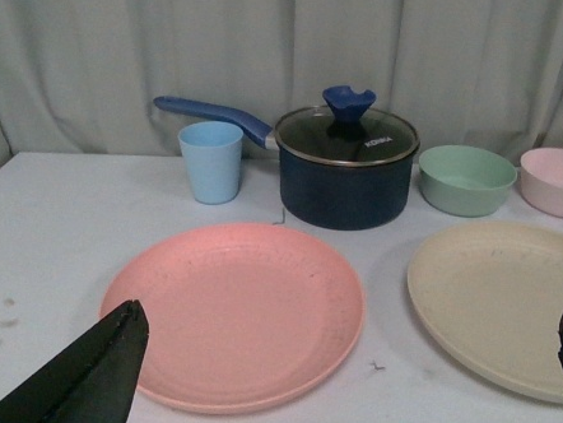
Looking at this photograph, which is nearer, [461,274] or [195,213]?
[461,274]

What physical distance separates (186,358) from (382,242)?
25.5cm

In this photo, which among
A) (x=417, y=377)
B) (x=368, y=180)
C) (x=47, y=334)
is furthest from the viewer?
(x=368, y=180)

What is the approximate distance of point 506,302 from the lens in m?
0.469

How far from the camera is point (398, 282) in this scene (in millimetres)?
508

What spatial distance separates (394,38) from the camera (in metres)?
0.608

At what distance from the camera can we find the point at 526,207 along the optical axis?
2.059 feet

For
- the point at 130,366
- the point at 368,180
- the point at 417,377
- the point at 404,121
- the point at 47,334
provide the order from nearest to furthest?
the point at 130,366, the point at 417,377, the point at 47,334, the point at 368,180, the point at 404,121

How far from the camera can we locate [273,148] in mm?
621

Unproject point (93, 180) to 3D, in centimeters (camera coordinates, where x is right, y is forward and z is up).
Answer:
(-24.8, 67.8, 4.2)

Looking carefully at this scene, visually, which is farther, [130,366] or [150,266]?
[150,266]

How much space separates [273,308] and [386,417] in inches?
5.51

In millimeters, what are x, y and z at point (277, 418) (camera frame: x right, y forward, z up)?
(-3, 378, -152)

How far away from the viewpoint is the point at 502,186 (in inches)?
24.16

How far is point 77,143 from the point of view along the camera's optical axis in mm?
730

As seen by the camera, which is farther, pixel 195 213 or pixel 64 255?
pixel 195 213

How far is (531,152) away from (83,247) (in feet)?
1.862

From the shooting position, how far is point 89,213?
2.006 feet

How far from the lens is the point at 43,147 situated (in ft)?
2.412

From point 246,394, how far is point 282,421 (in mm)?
33

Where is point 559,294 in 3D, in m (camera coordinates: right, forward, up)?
(0.266, 0.477, -0.080)

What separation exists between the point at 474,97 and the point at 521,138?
3.80 inches

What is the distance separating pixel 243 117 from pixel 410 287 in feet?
1.006
